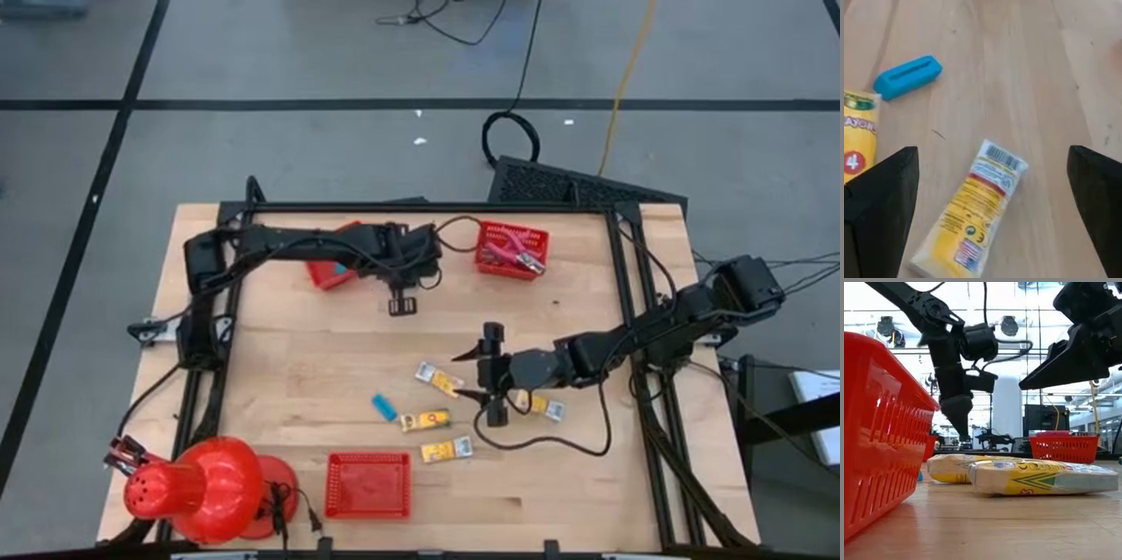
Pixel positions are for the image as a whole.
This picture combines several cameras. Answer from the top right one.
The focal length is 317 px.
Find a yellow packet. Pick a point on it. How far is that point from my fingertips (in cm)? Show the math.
Where the fingertips would meet: at (993, 158), depth ≈ 10.9 cm
Yellow packet: at (976, 205), depth ≈ 19.0 cm
Ahead = object depth - fingertip depth = 19.0 - 10.9 = 8.1 cm
Right of the fingertips ≈ -0.3 cm
Down from the fingertips ≈ 4.2 cm
Distance = √(ahead² + right² + down²) = √(8.1² + (-0.3)² + 4.2²) = 9.1 cm
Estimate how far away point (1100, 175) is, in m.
0.09
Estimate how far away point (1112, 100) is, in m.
0.31
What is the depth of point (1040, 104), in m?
0.28
